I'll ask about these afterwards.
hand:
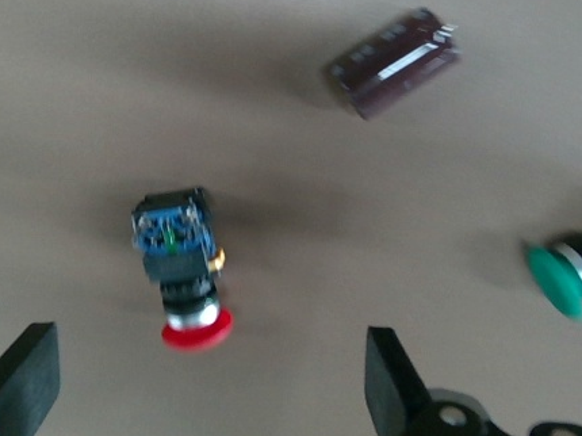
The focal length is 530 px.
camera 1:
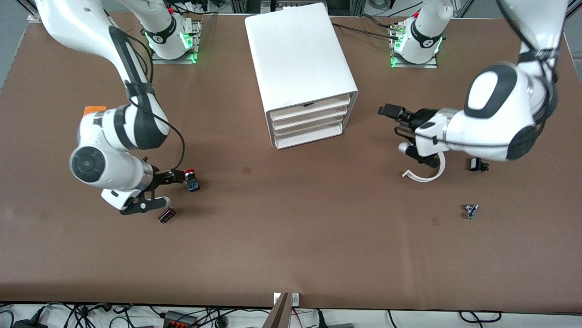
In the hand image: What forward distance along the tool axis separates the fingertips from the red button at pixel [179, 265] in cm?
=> 9.7 cm
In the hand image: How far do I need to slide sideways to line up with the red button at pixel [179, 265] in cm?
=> 2.4 cm to the left
